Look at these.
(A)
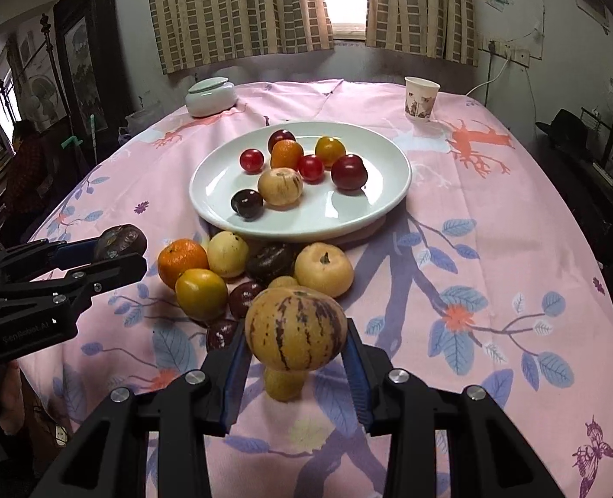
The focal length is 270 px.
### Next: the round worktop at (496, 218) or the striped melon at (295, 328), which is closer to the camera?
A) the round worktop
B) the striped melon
B

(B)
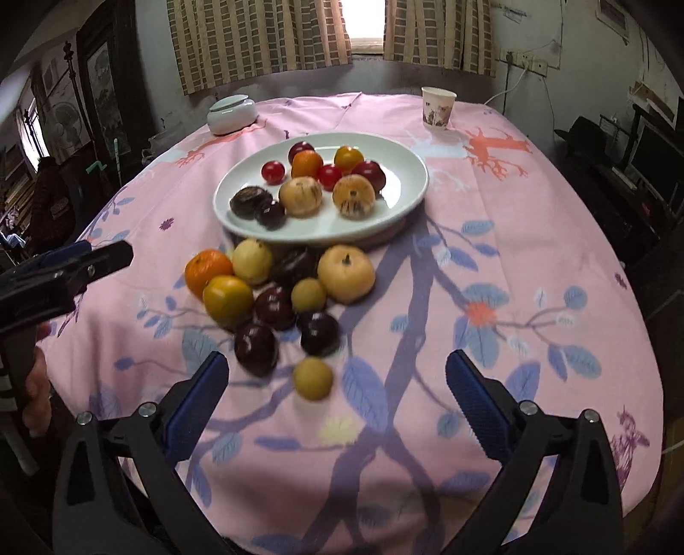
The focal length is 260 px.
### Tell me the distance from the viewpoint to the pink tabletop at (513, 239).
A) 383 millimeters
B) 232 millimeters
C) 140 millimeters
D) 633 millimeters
B

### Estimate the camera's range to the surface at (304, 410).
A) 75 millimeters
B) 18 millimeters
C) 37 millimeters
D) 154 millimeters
D

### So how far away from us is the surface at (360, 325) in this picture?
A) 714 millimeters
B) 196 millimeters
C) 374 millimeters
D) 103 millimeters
B

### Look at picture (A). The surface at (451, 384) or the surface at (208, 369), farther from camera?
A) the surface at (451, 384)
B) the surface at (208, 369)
A

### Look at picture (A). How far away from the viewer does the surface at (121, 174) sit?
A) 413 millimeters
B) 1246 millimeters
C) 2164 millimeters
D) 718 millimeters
A

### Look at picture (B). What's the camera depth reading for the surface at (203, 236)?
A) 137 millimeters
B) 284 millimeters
B

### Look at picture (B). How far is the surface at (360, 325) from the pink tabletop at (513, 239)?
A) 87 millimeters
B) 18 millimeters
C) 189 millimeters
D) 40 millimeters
C

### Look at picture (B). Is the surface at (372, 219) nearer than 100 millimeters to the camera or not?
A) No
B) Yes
A

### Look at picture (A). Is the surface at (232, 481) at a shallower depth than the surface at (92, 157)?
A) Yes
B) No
A

